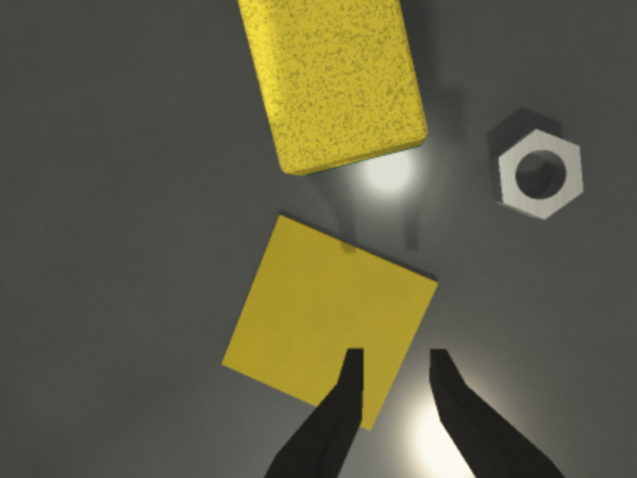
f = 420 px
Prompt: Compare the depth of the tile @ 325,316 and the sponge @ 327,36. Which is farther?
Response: the tile

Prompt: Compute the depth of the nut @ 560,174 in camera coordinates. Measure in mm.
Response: 199 millimetres

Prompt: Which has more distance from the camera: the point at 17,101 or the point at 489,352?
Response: the point at 17,101

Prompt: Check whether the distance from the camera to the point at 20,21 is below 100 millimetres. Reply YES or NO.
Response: NO

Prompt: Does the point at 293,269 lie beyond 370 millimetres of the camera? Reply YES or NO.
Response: NO

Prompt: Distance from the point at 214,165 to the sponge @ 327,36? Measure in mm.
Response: 98 millimetres

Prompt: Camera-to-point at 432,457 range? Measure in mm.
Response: 241 millimetres

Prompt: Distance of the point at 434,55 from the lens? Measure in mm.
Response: 218 millimetres

